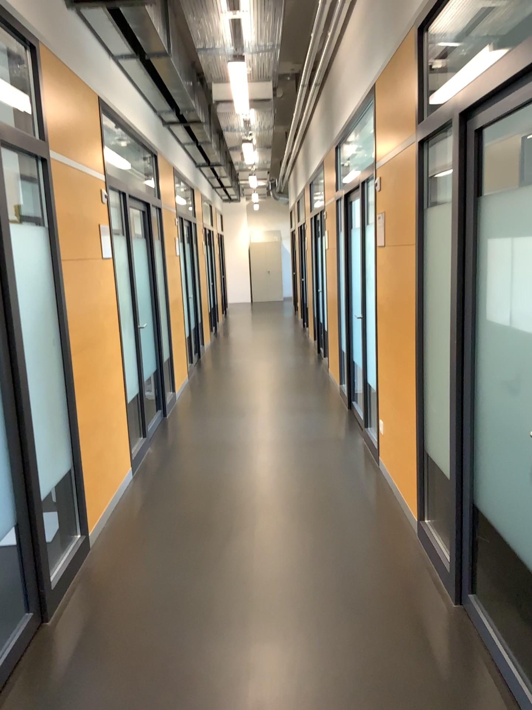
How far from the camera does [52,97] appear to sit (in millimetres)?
2977

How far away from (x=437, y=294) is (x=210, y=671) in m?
1.83

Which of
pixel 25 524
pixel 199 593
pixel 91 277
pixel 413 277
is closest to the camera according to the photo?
pixel 25 524

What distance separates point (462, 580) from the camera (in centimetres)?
257

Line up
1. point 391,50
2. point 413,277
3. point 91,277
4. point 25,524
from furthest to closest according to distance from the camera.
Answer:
1. point 391,50
2. point 91,277
3. point 413,277
4. point 25,524

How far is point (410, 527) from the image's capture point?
3342 millimetres

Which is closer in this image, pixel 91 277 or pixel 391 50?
pixel 91 277

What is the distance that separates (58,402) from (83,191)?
120 cm

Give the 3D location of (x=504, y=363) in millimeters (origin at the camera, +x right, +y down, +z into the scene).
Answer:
(861, 58, 2127)

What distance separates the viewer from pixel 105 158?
394 centimetres

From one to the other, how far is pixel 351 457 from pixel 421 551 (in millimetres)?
1495

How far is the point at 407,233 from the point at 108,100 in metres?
2.30

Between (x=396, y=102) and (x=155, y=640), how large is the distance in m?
2.90

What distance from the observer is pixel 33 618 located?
2.51 metres

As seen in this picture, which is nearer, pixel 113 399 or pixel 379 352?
pixel 379 352

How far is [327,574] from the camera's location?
2.89m

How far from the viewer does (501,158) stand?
3238 mm

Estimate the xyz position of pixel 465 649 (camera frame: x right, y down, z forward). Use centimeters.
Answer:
(78, 118, 231)

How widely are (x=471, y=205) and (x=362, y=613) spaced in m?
1.76

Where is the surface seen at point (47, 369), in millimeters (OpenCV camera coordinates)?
(-1039, 103, 2824)

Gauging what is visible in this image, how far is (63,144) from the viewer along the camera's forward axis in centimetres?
307

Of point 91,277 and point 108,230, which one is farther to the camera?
point 108,230

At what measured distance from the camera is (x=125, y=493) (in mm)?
3975
